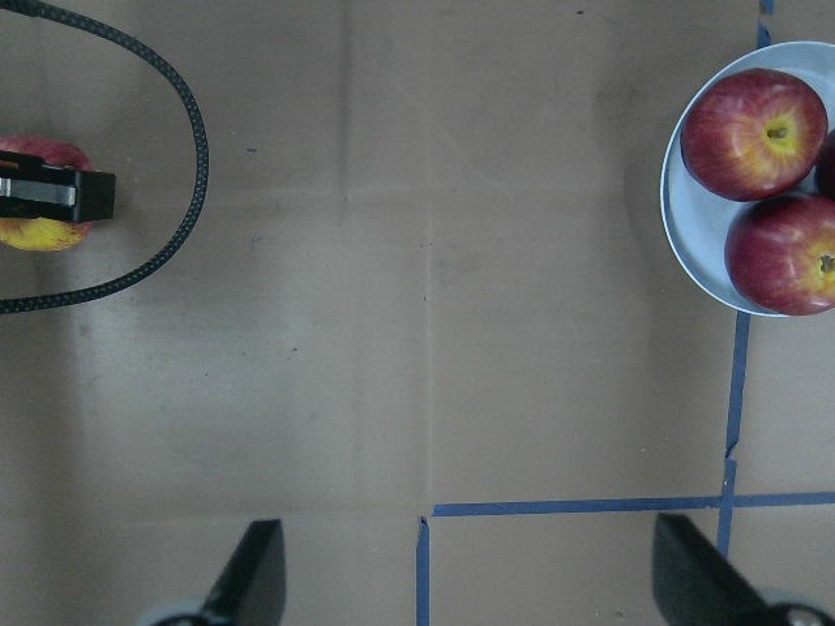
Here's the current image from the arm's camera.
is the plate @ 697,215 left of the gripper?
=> no
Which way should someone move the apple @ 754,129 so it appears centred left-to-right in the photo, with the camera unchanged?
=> left
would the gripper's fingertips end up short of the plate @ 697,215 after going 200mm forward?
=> yes
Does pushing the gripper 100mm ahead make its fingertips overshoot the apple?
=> no
